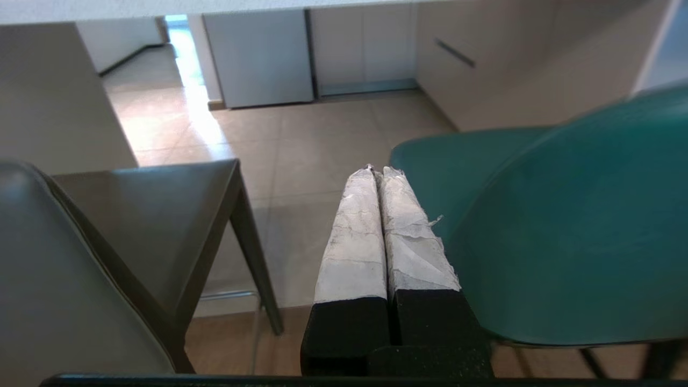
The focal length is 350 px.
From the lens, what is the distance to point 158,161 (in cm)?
188.8

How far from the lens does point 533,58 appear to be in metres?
1.124

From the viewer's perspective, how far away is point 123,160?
130.9 cm

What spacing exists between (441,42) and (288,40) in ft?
3.226

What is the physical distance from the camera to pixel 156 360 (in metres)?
0.347

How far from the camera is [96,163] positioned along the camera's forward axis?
114.7 centimetres

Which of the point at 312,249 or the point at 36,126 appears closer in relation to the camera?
the point at 36,126

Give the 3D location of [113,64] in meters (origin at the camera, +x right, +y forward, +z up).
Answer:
(-2.372, 3.541, 1.362)

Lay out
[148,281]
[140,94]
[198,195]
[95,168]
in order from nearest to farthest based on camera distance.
[148,281] < [198,195] < [95,168] < [140,94]

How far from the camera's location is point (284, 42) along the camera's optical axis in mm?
2279

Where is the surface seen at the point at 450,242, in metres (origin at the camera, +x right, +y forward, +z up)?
(0.114, 0.371, -0.049)

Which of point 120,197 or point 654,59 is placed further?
point 654,59

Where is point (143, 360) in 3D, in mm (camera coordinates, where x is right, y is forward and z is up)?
(-200, 341, -163)

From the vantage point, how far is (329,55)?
2.439m

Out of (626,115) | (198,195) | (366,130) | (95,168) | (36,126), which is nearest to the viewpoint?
(626,115)

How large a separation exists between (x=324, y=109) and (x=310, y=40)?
46.8 cm

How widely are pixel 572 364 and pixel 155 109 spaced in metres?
2.763

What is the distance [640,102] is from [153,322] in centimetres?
41.4

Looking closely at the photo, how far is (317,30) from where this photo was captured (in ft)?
7.633

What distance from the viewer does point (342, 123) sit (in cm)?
220.5

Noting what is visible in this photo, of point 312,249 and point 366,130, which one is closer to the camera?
point 312,249

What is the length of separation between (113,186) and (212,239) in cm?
24.6

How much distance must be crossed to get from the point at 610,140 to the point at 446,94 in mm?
1872
